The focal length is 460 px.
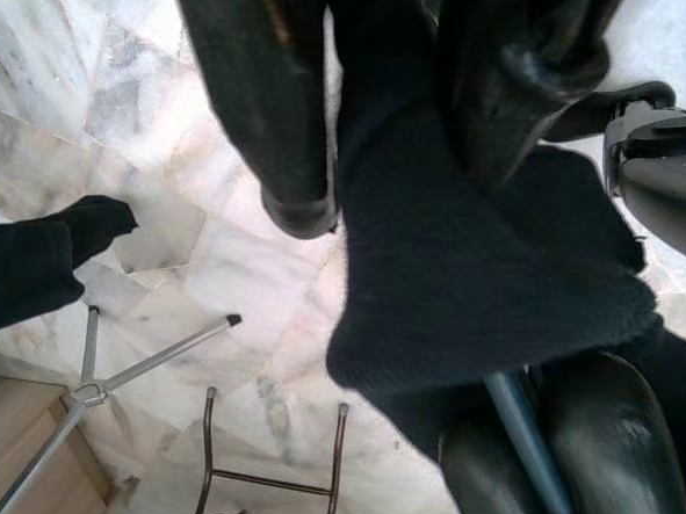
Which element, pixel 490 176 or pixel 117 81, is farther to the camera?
pixel 117 81

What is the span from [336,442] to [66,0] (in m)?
1.12

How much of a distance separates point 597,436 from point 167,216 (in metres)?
1.04

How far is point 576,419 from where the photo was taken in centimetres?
6.9

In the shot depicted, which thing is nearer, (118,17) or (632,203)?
(632,203)

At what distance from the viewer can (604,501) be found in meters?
0.07

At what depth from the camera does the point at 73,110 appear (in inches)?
37.34

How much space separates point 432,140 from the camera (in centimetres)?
6.6

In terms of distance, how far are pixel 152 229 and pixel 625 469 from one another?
1086mm

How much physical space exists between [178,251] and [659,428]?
42.25 inches

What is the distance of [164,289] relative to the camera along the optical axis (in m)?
1.12

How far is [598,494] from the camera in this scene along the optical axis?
0.231 ft

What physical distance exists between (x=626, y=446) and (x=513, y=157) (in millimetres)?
45

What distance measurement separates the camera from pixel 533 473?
8.1 cm

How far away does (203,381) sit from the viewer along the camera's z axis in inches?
49.26

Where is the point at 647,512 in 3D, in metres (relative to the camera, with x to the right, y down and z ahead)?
(0.048, 0.040, 0.072)

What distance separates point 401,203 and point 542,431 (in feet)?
0.16

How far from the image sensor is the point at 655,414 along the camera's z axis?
0.227 ft

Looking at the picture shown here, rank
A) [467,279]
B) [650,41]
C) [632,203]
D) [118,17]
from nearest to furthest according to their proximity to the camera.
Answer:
[467,279]
[632,203]
[650,41]
[118,17]

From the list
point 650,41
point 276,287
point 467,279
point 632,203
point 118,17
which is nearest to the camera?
point 467,279

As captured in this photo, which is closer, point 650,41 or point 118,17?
point 650,41

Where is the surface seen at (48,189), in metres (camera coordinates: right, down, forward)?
(-0.686, -0.156, 1.062)

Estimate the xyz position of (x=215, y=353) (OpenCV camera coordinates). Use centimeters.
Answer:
(-33.2, 25.2, 118.7)
